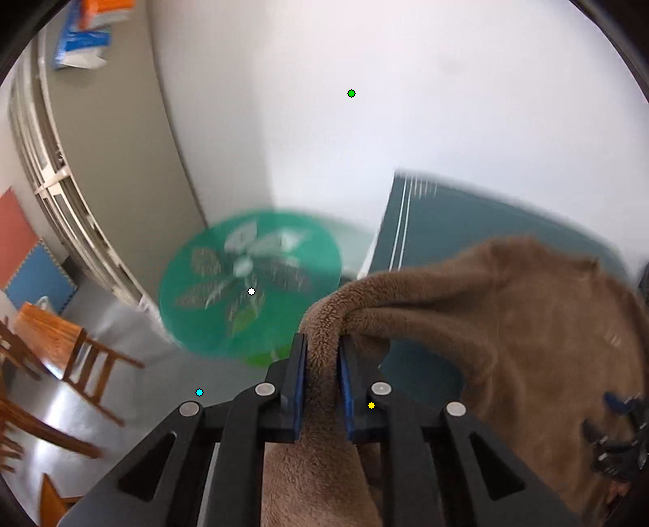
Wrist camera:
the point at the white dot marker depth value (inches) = 21
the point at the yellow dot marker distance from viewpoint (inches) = 3
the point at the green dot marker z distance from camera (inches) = 17
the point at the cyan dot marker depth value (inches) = 33
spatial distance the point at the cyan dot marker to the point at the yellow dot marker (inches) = 40
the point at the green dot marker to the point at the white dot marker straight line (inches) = 20
